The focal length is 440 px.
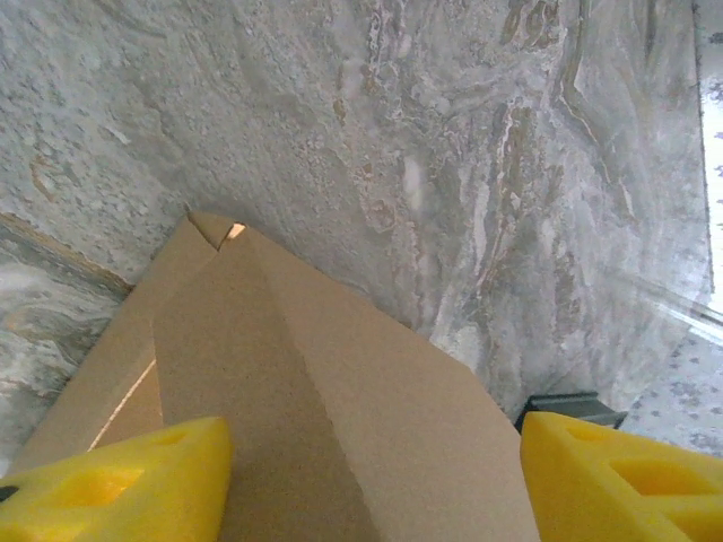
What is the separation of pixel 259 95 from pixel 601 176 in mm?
295

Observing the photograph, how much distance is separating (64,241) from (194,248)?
48 millimetres

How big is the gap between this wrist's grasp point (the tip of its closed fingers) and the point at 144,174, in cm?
13.8

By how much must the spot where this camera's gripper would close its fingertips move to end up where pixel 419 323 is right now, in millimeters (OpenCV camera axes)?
(35, 1, 213)

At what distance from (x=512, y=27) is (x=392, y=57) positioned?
0.08 meters

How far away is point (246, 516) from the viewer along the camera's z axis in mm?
82

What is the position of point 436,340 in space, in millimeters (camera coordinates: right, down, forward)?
(51, 51, 327)

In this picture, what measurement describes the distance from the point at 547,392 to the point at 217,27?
46.8 cm

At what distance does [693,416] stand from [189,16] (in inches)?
36.02

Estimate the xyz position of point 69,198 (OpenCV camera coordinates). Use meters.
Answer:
(-0.108, -0.027, 0.160)

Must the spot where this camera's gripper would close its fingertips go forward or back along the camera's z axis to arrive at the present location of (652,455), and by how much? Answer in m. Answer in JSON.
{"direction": "back", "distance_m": 0.023}

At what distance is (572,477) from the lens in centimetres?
7.0

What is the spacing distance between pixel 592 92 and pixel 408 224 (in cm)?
17.0

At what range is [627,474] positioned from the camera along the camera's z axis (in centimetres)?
7.0

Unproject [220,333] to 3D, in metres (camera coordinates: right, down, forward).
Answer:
(-0.038, 0.016, 0.116)

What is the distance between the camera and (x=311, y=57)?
7.37 inches

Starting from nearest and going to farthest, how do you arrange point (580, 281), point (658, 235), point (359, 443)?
point (359, 443) < point (580, 281) < point (658, 235)

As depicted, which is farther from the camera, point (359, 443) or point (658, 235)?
point (658, 235)

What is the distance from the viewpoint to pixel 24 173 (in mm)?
149

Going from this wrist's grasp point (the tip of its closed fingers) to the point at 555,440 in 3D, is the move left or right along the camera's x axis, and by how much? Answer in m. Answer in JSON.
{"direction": "right", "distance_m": 0.031}

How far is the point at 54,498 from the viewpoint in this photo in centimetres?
6.2

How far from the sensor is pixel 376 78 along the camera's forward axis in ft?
0.69

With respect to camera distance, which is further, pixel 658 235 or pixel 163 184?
pixel 658 235

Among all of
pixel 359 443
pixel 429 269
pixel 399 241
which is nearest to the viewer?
pixel 359 443

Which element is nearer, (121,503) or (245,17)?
(121,503)

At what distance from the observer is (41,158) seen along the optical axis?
15.0 cm

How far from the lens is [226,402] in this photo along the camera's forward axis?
100 mm
